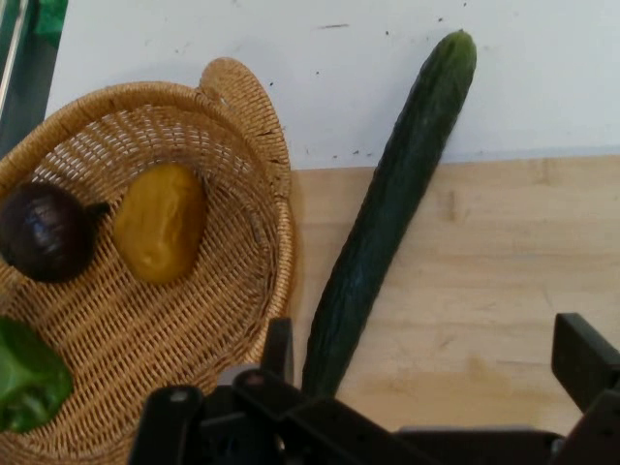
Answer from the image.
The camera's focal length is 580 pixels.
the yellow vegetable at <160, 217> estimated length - 9.0cm
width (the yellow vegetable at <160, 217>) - 6.3cm
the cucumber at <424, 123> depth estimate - 40.9cm
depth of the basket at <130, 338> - 47.1cm
